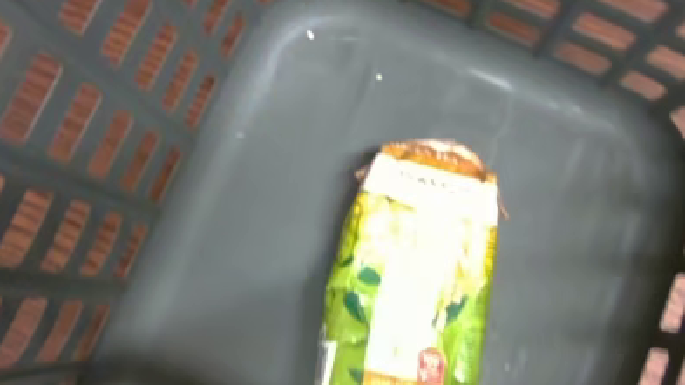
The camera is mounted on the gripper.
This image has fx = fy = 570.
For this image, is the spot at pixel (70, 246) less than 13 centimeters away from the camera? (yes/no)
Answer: no
